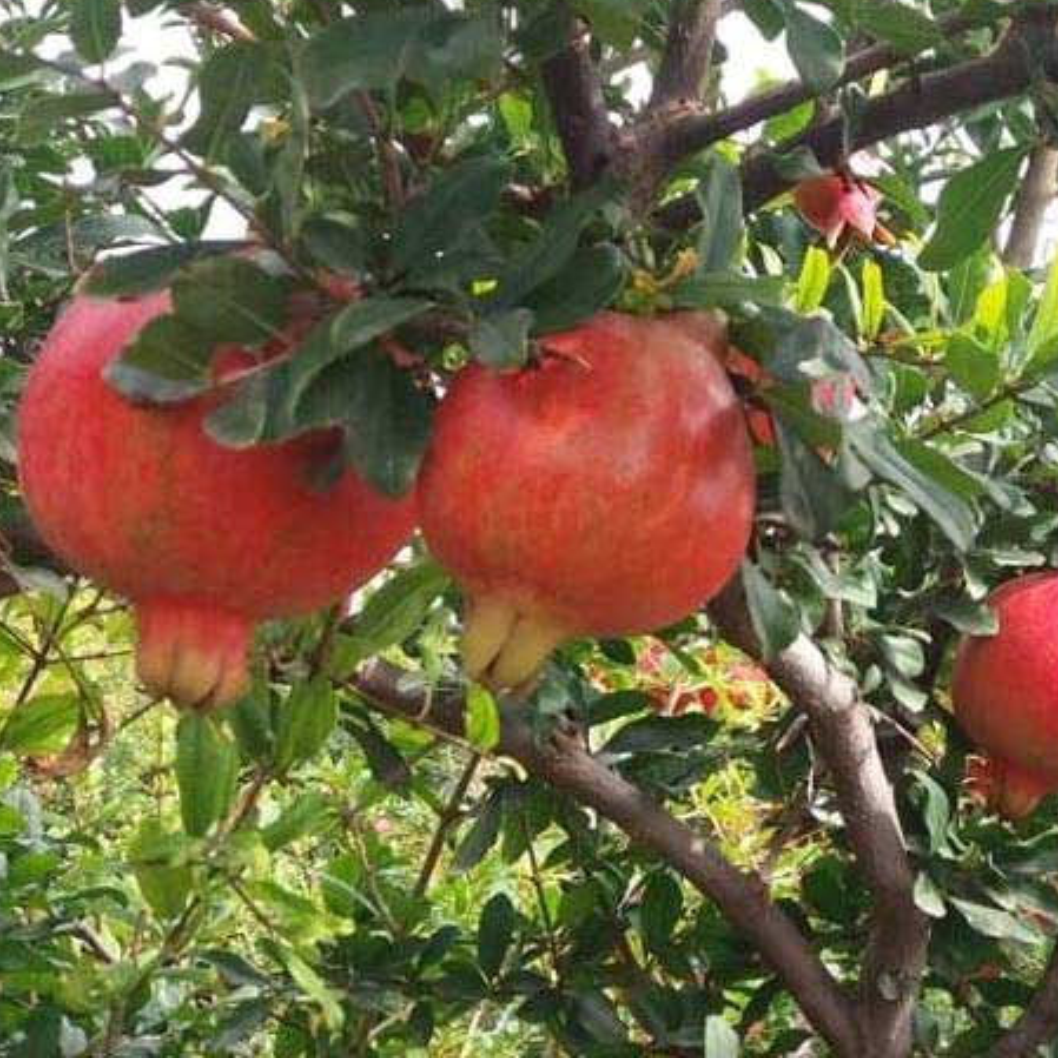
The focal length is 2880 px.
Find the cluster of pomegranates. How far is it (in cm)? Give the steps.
Position in the image: (491, 498)
Opposite edges: (31, 505), (752, 491)
Apparent span = √((752 − 31)² + (505 − 491)²) = 721 px
Physical span ≈ 17.2 cm
Distance = focal length × physical span ÷ apparent span = 2880 × 17.2 ÷ 721 = 68.7 cm
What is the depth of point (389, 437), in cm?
67.4
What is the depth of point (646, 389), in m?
0.683
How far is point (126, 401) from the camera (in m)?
0.683
